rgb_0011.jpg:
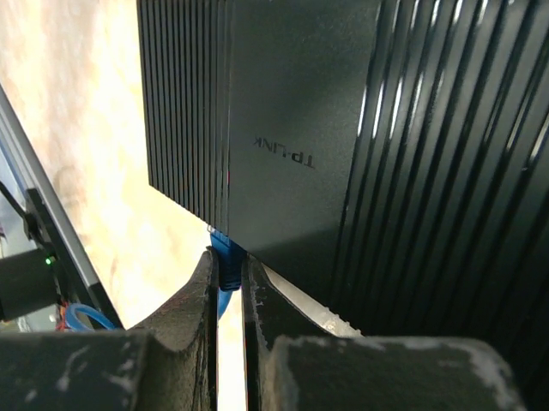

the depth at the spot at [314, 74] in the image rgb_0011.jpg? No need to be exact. 3 inches
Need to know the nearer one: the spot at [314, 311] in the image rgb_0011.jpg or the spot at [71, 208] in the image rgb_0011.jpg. the spot at [314, 311] in the image rgb_0011.jpg
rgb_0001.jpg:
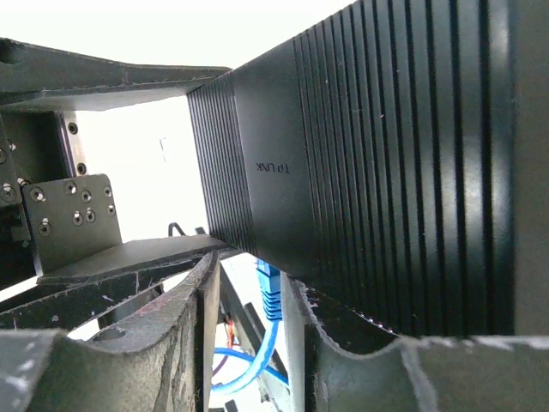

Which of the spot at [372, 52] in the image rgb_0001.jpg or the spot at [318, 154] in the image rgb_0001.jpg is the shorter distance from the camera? the spot at [372, 52] in the image rgb_0001.jpg
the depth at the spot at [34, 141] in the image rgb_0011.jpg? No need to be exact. 14 inches
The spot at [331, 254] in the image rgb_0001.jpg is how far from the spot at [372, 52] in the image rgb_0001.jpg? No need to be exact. 2 inches
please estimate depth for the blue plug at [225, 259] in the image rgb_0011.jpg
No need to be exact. 5 inches
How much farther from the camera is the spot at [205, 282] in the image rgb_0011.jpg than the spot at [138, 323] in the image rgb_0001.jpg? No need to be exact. 1 inch
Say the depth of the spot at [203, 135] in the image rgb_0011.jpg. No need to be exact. 5 inches
